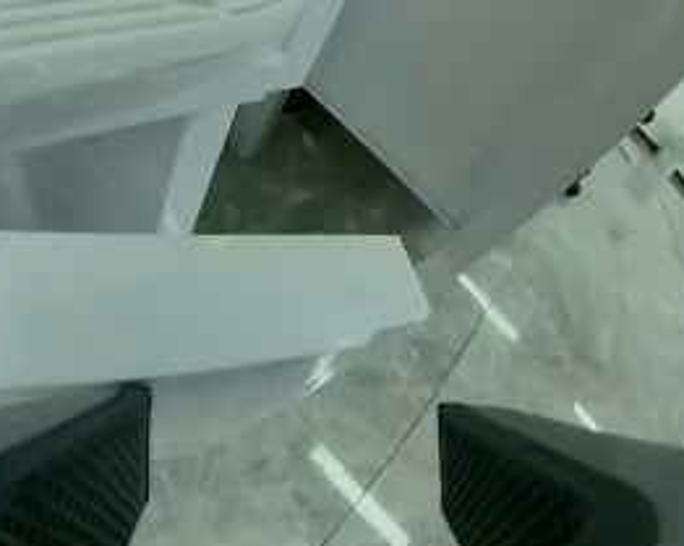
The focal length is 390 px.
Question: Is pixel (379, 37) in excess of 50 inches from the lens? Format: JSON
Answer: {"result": false}

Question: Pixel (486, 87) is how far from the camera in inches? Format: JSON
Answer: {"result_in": 17.1}

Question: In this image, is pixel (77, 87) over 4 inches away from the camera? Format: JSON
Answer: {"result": false}

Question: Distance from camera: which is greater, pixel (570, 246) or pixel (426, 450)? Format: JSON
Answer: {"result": "pixel (570, 246)"}

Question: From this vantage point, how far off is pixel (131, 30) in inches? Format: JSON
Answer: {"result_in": 2.7}

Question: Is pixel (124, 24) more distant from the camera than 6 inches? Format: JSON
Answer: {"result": false}

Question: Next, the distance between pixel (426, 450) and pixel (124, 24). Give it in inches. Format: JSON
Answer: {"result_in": 25.0}

